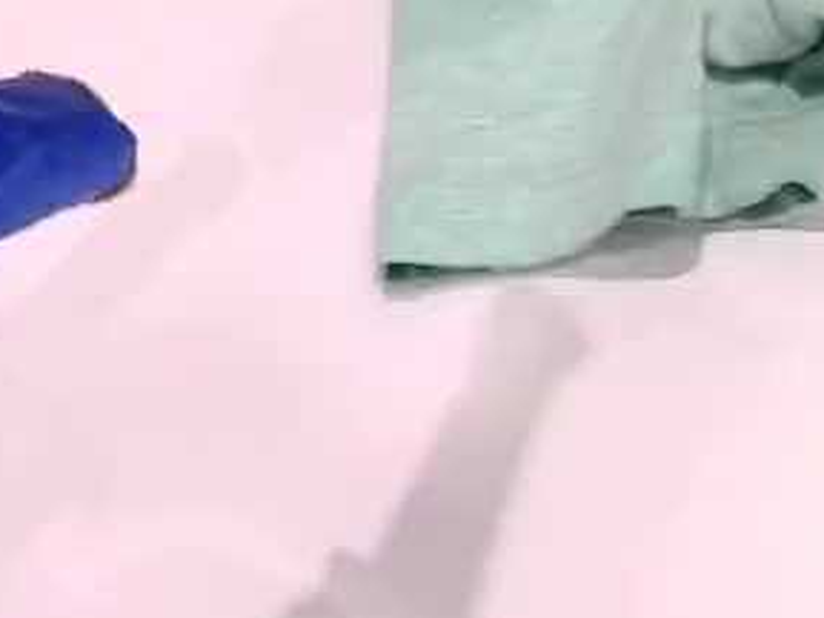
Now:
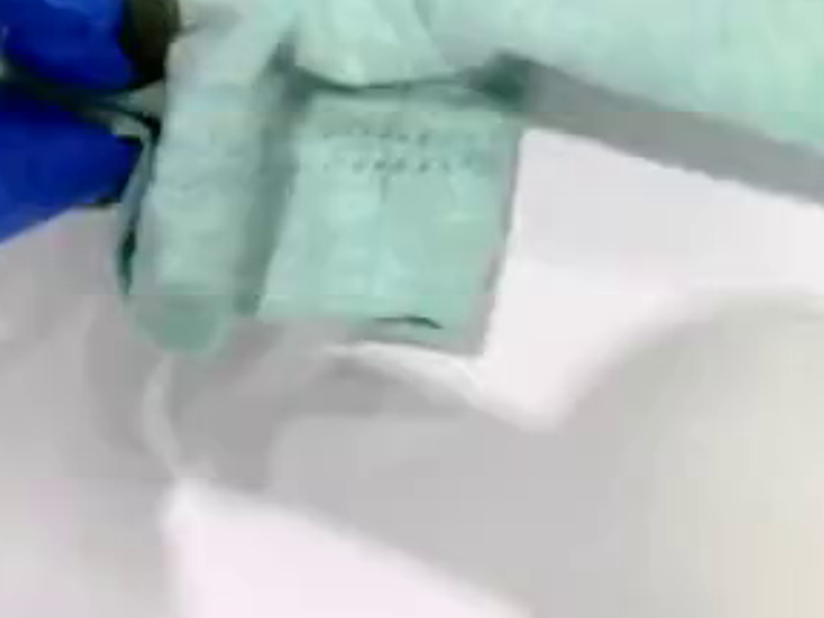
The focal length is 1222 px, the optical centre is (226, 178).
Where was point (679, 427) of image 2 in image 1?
[659, 458]
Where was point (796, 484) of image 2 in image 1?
[725, 495]
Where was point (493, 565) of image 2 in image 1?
[527, 547]
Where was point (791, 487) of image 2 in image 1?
[721, 497]
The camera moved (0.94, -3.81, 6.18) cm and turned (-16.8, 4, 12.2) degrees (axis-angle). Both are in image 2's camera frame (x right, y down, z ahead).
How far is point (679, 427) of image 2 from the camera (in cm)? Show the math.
Match in image 1: (659, 458)
Lens distortion: too large to triangulate
Depth by eye ≈ 9.1 cm
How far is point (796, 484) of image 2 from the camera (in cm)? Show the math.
Match in image 1: (725, 495)
Lens distortion: too large to triangulate
Depth by eye ≈ 8.7 cm
